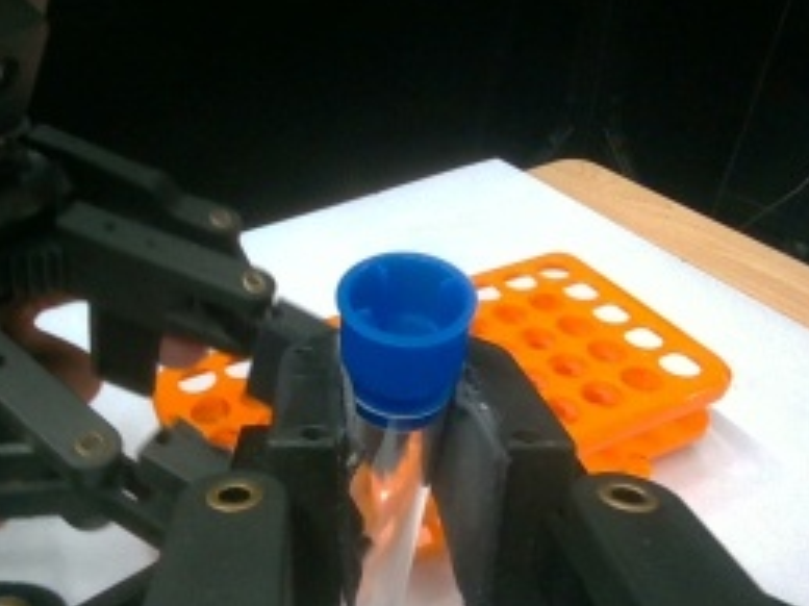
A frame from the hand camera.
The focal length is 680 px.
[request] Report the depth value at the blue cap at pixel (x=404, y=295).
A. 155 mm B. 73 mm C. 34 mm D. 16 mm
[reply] B. 73 mm
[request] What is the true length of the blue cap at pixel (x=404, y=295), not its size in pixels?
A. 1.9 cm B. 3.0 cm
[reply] A. 1.9 cm
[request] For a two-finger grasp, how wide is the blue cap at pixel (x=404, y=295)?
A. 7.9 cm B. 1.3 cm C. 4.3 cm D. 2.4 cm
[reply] B. 1.3 cm
